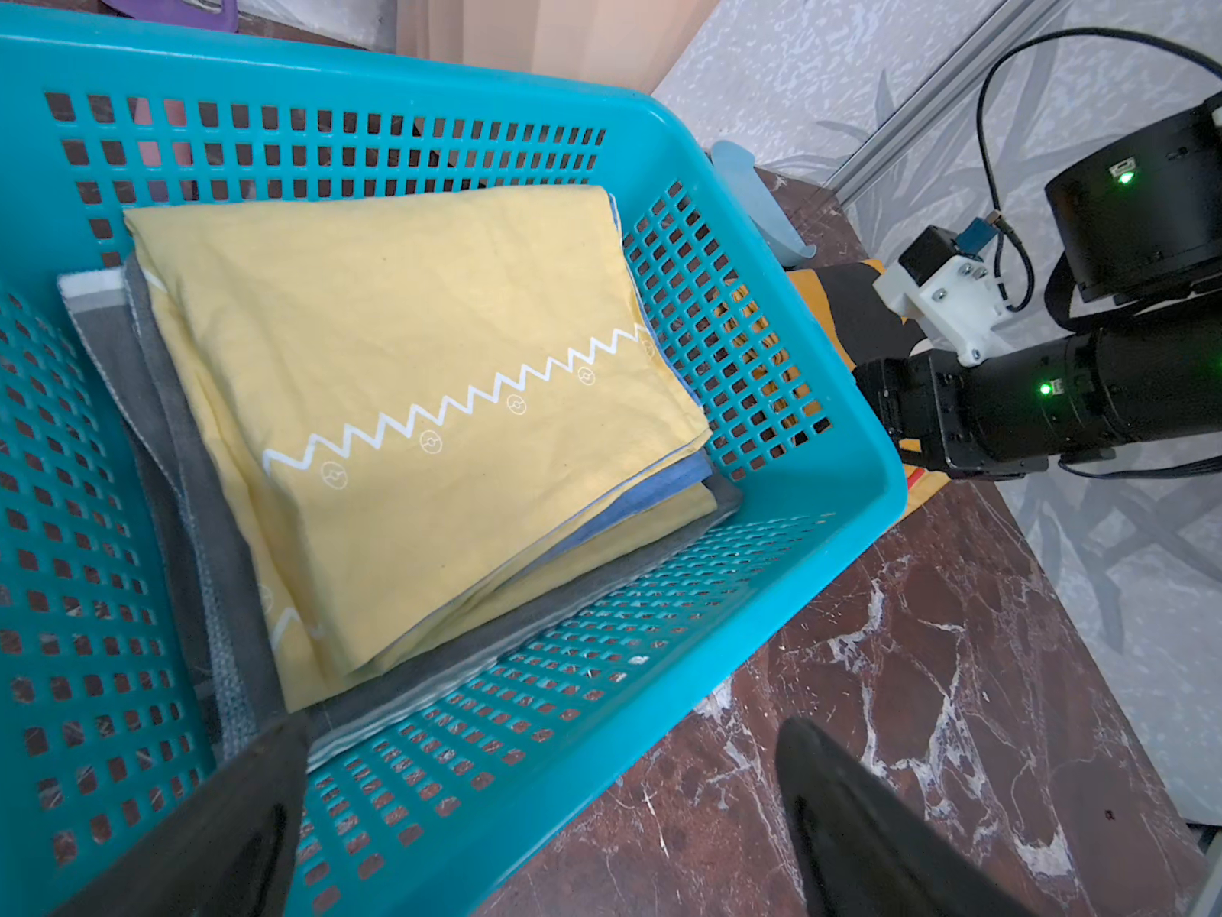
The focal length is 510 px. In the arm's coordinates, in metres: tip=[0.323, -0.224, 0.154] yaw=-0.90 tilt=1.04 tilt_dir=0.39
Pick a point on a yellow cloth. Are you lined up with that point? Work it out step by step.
Yellow cloth: pixel (427, 380)
Where the gripper would land, going straight down: (425, 753)
Error right in the image ≈ -0.012 m
Error up in the image ≈ 0.140 m
Image right, in the arm's axes = (cos(yaw), sin(yaw)) = (cos(-0.90), sin(-0.90)) = (0.622, -0.783)
Image up, in the arm's axes = (-sin(yaw), cos(yaw)) = (0.783, 0.622)
Move = error right × image right + error up × image up = -0.012 × (0.622, -0.783) + 0.140 × (0.783, 0.622) = (0.102, 0.096) m
Target = tip + move = (0.323, -0.224) + (0.102, 0.096) = (0.425, -0.128) m
Distance to move = √(0.102² + 0.096²) = 0.140 m
Lined up (within 0.02 m)? 0.140 ≥ 0.02, so no
